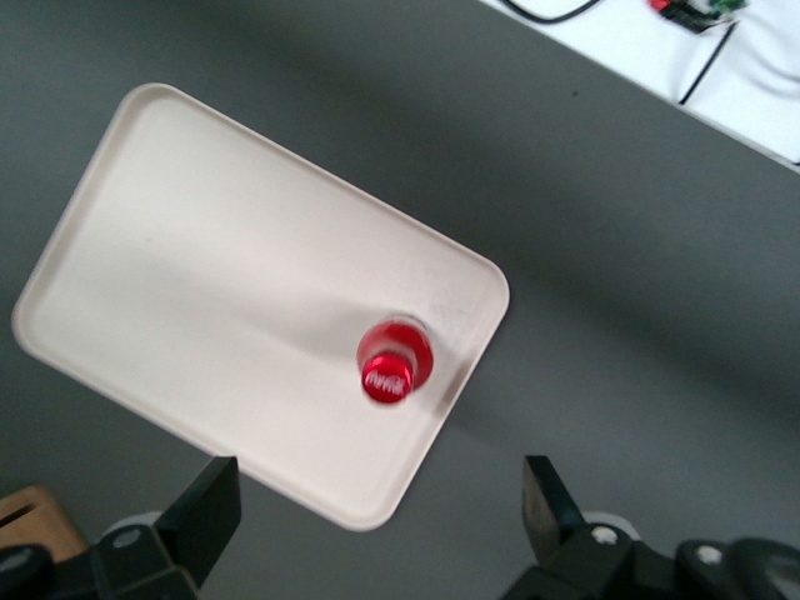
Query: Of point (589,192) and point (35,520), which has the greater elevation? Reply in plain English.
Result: Of point (589,192) and point (35,520), point (35,520) is higher.
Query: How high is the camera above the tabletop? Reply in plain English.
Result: The lens's height over the tabletop is 43 cm.
